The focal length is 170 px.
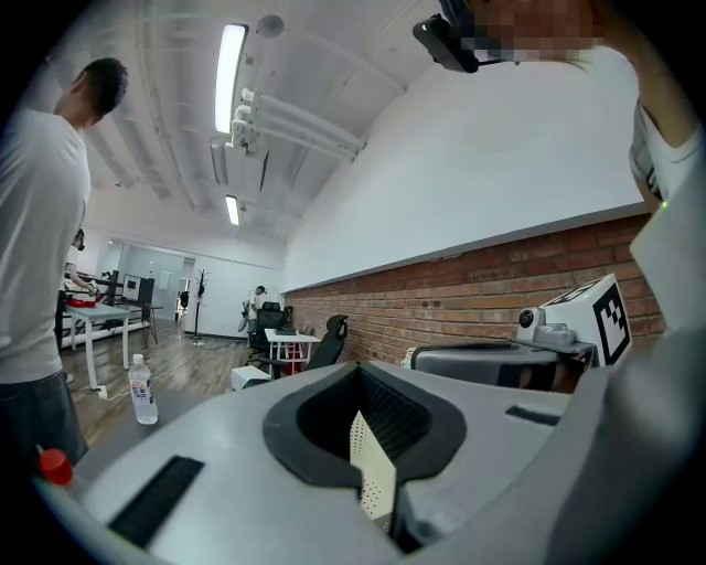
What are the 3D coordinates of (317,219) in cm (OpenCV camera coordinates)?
(-55.9, -94.2, 242.6)

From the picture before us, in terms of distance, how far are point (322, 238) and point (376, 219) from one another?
3.500 ft

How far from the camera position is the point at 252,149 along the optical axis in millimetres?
1516

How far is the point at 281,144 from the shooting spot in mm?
1853

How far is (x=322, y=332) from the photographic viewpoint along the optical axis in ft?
6.318

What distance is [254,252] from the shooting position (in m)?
4.315

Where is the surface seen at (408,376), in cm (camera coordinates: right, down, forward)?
(3.0, 5.3, 8.1)

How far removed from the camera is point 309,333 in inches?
85.42

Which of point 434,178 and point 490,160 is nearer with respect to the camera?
point 490,160

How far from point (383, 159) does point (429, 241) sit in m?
0.902

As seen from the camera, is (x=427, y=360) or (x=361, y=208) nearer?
(x=427, y=360)

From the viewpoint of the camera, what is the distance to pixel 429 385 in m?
0.067

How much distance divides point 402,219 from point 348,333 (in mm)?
1048

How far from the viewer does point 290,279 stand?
3.372m

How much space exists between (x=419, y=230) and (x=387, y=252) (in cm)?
24.1

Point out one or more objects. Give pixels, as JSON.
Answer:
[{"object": "box wall", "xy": [374, 469]}, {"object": "red cap", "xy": [54, 467]}]

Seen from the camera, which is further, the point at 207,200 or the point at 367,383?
the point at 207,200

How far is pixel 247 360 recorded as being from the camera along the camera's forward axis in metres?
2.588
